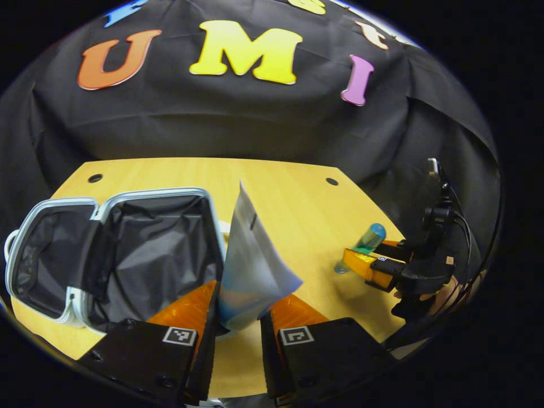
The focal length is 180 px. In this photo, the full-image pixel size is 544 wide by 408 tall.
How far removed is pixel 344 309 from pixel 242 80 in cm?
72.1

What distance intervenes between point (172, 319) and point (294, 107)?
2.247ft

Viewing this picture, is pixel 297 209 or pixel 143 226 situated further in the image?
pixel 297 209

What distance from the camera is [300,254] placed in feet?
1.17

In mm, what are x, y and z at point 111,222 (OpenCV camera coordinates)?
(-309, 40, 250)

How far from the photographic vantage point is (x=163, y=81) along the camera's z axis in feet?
1.18

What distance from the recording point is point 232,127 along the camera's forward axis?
55.5 cm

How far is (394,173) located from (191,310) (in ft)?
3.02

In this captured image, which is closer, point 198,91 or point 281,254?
point 281,254

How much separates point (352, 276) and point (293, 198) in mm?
290

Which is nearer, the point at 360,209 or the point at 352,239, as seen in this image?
the point at 352,239

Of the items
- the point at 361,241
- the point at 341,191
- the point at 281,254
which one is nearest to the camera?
the point at 361,241

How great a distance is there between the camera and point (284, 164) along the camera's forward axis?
0.70m

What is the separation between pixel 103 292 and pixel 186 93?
0.62 metres

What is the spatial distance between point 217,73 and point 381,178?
32.72 inches

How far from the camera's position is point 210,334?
6.4cm

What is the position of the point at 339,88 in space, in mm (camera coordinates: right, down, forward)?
(283, -501, 531)

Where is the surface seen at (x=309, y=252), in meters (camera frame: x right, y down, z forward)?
(0.081, 0.115, 0.367)

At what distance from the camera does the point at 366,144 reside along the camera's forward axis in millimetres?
709

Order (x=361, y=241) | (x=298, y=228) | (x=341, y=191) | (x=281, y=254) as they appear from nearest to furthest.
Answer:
(x=361, y=241) → (x=281, y=254) → (x=298, y=228) → (x=341, y=191)

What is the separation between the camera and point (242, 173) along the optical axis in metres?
0.57

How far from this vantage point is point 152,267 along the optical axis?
232 millimetres

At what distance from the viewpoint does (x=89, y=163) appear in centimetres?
41.3
